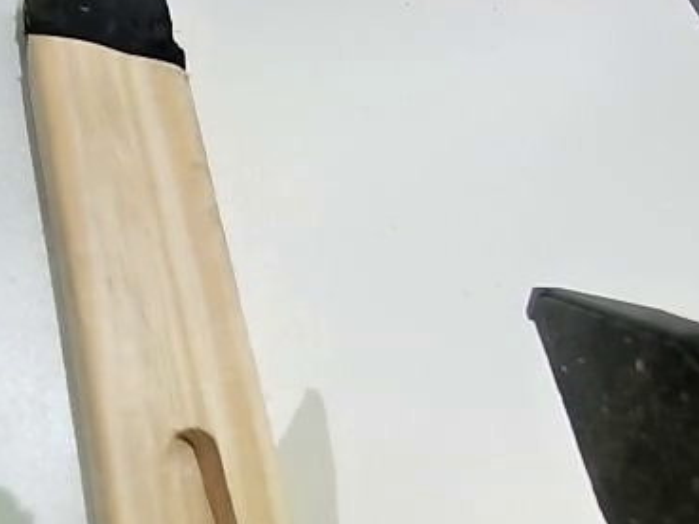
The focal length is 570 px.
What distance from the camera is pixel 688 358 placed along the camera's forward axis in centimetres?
7.1

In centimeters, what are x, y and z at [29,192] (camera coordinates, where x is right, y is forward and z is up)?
(-7.4, 12.4, 1.6)

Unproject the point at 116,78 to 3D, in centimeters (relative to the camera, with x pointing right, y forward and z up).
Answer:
(-5.7, 13.3, 4.5)

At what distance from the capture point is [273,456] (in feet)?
0.405

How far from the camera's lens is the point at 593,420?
8.9cm

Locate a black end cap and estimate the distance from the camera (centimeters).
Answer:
(97, 2), 13.8 centimeters

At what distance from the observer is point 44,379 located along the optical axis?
11.4cm

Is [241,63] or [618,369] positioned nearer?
[618,369]

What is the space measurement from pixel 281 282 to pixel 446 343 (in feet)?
0.172

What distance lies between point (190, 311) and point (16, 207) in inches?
1.84

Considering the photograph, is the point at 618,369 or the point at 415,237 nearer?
the point at 618,369

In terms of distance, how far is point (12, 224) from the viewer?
0.120 m

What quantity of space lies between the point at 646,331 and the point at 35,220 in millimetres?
118

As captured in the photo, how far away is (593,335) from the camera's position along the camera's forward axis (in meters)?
0.088

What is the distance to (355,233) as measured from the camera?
166 mm

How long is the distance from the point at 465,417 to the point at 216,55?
12.3 cm

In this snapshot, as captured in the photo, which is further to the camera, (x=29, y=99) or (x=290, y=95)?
(x=290, y=95)

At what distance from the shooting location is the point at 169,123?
0.448 ft
